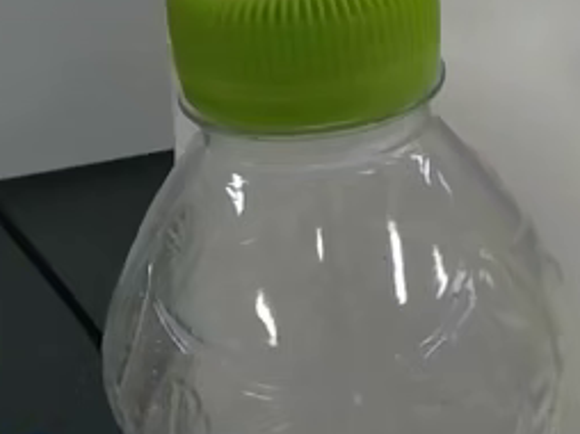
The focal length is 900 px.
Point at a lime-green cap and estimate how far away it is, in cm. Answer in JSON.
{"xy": [311, 30], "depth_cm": 9.1}
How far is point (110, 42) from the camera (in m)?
1.851
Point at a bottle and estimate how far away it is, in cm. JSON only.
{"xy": [334, 380], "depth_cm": 10.0}
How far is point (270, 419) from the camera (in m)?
0.101
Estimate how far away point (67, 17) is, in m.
1.803
